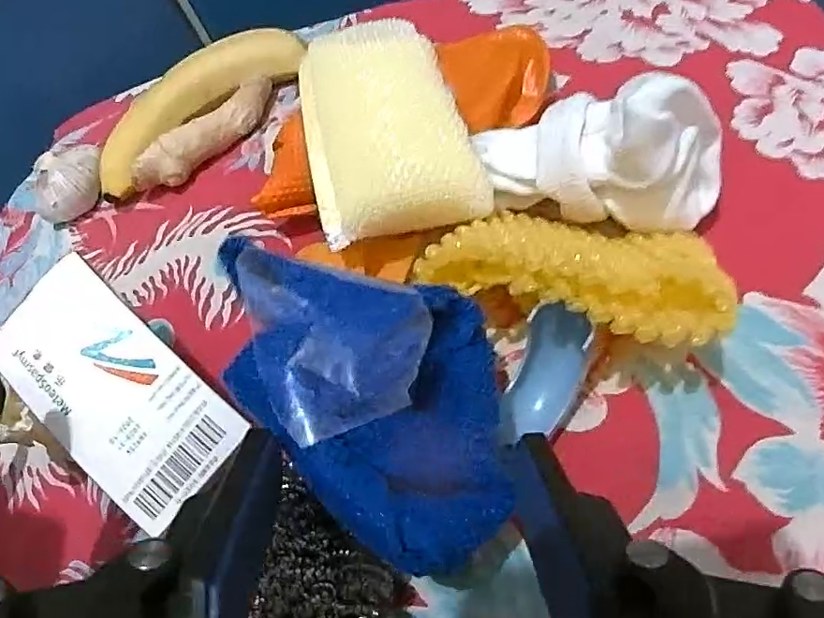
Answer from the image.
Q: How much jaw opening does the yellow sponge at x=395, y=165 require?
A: About 5.2 cm across.
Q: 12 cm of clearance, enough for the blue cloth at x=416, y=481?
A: yep
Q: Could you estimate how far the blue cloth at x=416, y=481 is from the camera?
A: It's about 11.5 cm away.
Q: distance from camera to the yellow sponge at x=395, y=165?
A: It's about 18.1 cm away.
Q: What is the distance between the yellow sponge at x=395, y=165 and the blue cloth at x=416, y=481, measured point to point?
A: I get 10.4 cm.
